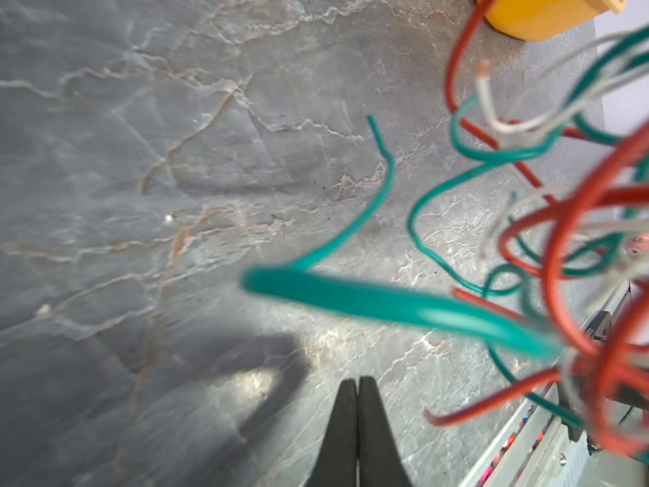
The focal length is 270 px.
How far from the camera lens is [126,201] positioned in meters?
0.084

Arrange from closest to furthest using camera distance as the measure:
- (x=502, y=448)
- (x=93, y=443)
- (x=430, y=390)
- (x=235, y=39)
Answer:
(x=93, y=443), (x=235, y=39), (x=430, y=390), (x=502, y=448)

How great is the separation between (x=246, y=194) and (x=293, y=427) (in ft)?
0.273

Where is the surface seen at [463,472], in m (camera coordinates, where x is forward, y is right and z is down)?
(0.161, 0.086, 0.131)

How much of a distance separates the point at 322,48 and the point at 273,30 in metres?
0.022

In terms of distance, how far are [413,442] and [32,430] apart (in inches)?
5.67

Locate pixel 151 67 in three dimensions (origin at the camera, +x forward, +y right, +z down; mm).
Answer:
(88, -52, -50)

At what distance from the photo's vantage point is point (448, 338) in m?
0.159

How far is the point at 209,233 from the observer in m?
0.094

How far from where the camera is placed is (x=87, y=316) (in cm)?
7.9

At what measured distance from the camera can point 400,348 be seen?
137 millimetres

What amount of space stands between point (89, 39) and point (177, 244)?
0.184 ft

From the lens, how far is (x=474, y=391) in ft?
0.563

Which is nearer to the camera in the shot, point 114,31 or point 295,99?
point 114,31

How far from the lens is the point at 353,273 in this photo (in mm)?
124

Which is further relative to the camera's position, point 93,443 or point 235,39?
point 235,39

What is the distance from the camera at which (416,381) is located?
5.62 inches

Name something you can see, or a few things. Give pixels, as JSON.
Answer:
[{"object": "wires", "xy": [610, 253]}]
